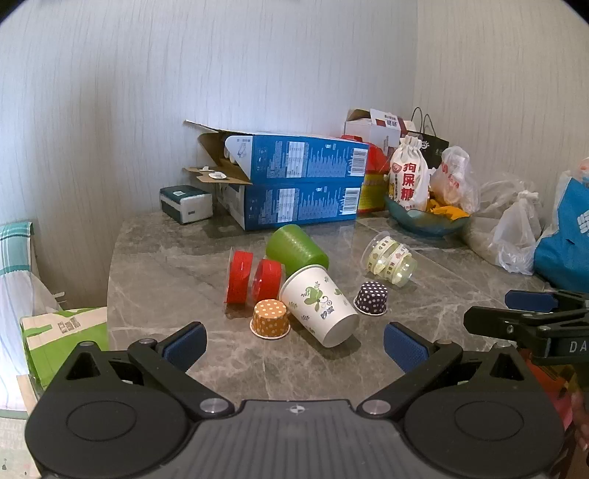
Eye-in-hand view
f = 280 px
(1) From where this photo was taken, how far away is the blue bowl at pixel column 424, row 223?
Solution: 598 mm
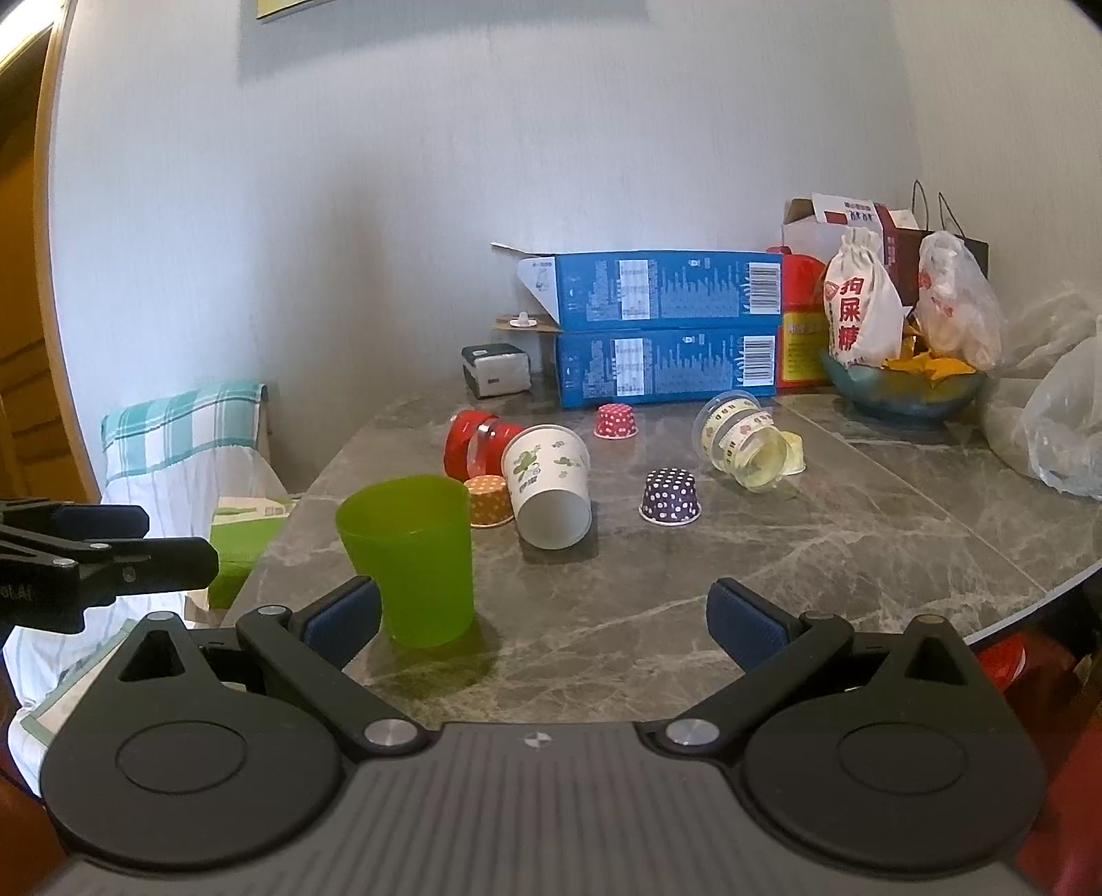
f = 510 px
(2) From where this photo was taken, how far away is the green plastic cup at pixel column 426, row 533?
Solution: 240 mm
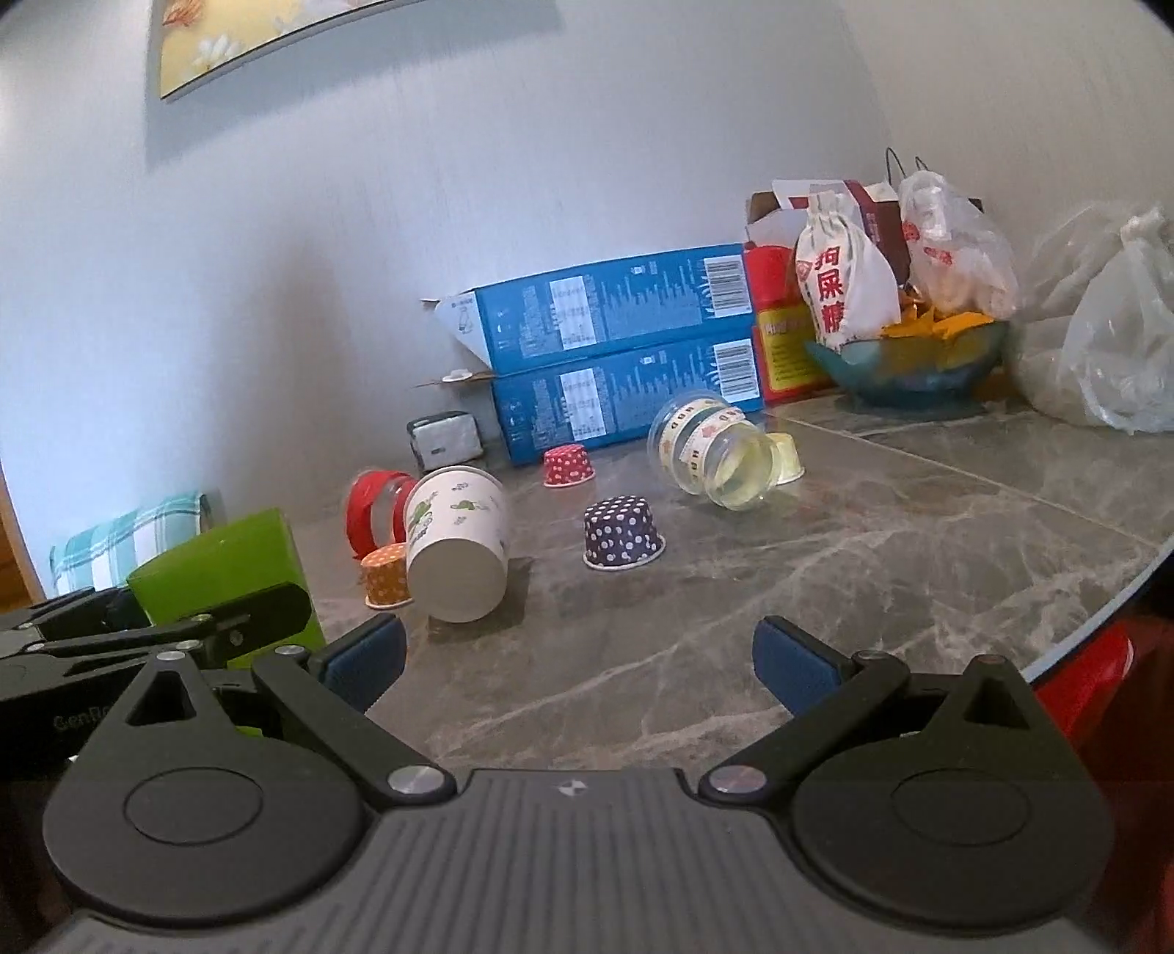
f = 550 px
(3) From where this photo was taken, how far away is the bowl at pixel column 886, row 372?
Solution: 456 mm
